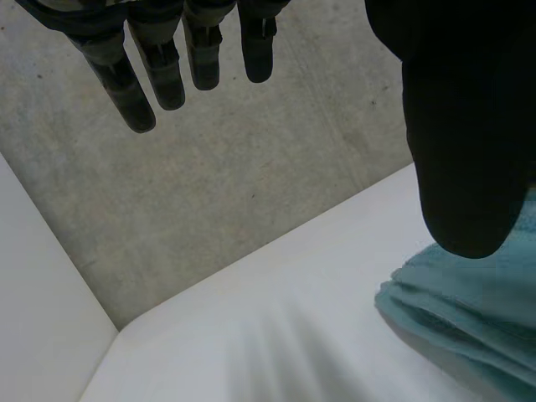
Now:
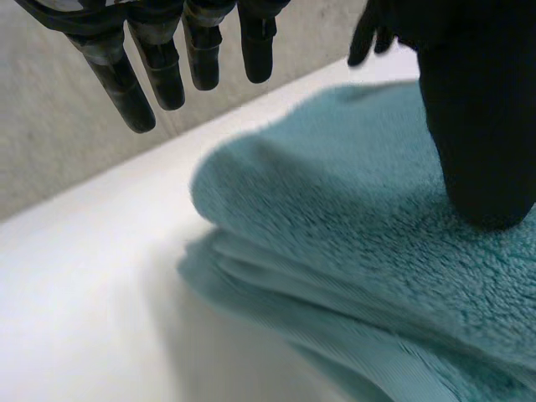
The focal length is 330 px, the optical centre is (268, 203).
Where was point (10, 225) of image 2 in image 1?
[239, 266]
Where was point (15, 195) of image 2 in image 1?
[240, 242]
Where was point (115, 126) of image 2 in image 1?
[313, 183]
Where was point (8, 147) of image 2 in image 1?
[239, 205]
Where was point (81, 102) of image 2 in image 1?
[290, 166]
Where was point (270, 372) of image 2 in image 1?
out of view
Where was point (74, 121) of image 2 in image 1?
[284, 182]
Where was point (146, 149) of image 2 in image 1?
[338, 202]
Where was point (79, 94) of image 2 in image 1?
[288, 159]
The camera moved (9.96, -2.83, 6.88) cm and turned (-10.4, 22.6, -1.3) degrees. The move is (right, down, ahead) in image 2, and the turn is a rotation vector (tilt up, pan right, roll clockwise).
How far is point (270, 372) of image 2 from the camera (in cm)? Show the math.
Match in image 1: out of view, so can't triangulate
Depth ≈ 27.5 cm
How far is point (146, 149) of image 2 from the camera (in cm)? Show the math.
Match in image 1: (338, 202)
Lens distortion: small
Without the rotation = (338, 202) rotated by (10.4, -22.6, 1.3) degrees = (207, 141)
Shift in x = 207 - 146 = 61 px
Pixels from centre = 207 - 268 = -61 px
Depth = (focal length × move right - pixels from centre × move ahead) / shift = (330 × 9.96 - (-61) × 6.88) / 61 = (3286.8 - (-419.68)) / 61 = 3706.48 / 61 = 60.8 cm
